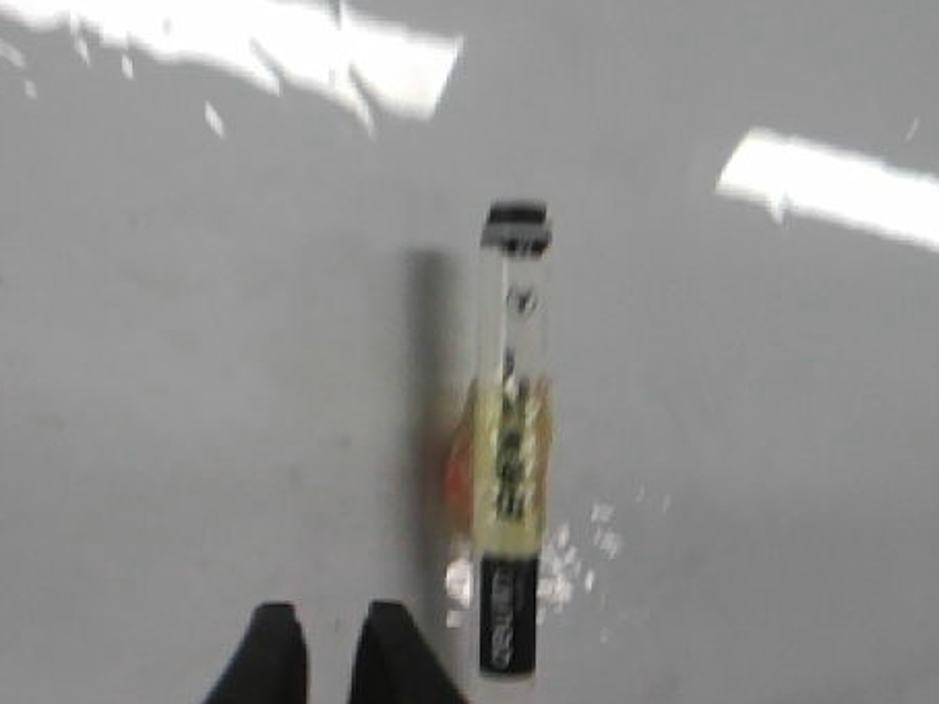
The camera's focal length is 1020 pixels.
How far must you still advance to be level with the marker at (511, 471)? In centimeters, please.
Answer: 10.1 cm
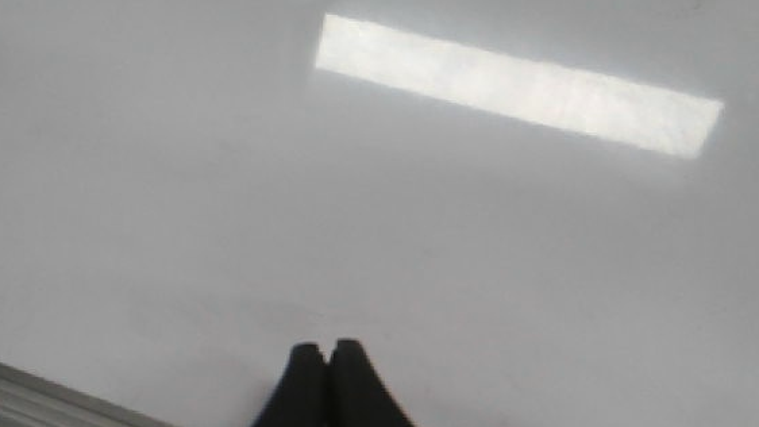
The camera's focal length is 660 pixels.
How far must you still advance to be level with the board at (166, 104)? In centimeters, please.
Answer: 6.8 cm
